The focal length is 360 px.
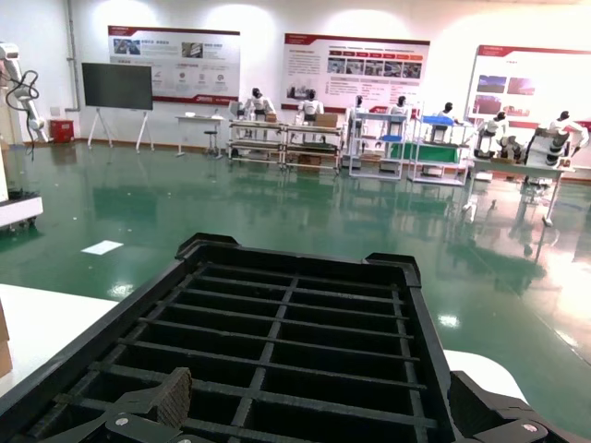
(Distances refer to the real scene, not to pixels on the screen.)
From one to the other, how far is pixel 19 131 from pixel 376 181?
5313 millimetres

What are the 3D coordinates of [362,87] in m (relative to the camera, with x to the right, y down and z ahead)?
(1.058, -2.229, 5.880)

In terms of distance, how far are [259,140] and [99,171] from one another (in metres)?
2.42

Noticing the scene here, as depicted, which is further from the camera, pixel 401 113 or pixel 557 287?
pixel 401 113

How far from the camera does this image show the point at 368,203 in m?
4.29

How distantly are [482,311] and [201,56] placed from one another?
5.87 meters

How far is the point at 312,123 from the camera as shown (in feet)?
18.51

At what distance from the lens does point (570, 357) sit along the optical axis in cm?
179.9

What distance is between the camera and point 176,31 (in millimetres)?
6054

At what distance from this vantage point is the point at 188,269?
0.51 metres

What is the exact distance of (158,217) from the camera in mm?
3418

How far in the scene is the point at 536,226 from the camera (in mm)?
3888

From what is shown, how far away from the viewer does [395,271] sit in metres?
0.51

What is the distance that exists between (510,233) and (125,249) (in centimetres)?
352.8

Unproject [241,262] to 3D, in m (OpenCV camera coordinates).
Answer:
(-0.084, 0.058, 0.545)

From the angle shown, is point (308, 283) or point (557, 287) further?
point (557, 287)

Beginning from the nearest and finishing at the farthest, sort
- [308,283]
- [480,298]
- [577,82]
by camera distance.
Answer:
1. [308,283]
2. [480,298]
3. [577,82]

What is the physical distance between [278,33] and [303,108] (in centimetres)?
138.6

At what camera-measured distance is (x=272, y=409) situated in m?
0.30

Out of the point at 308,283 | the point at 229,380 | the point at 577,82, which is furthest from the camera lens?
the point at 577,82

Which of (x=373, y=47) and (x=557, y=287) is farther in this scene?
(x=373, y=47)

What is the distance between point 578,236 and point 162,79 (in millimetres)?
6417

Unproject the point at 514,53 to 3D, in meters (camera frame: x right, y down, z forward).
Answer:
(3.222, -2.536, 5.304)
